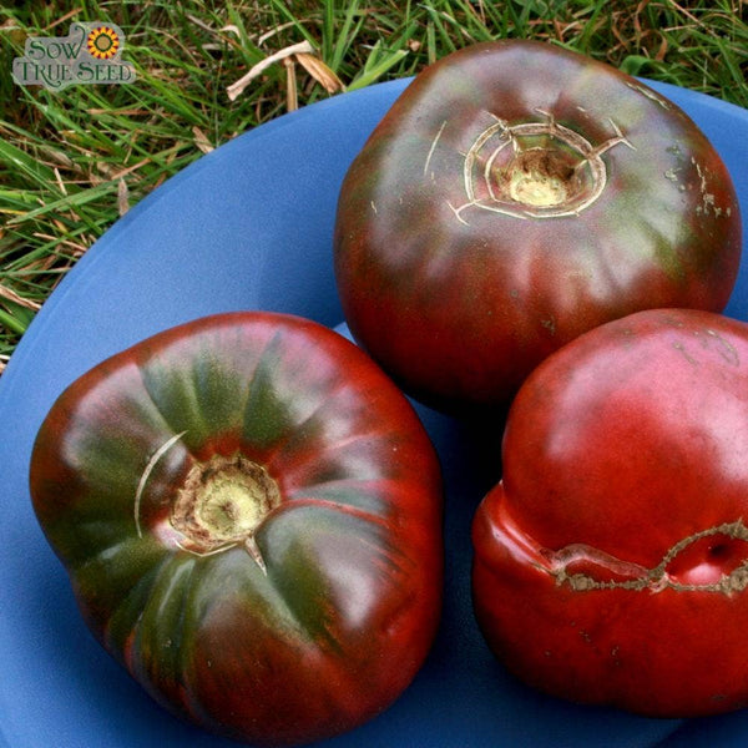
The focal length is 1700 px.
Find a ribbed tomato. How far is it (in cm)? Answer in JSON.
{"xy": [248, 522], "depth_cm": 38.3}
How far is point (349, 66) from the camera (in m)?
0.569
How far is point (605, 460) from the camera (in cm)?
35.4
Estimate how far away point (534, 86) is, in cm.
41.1
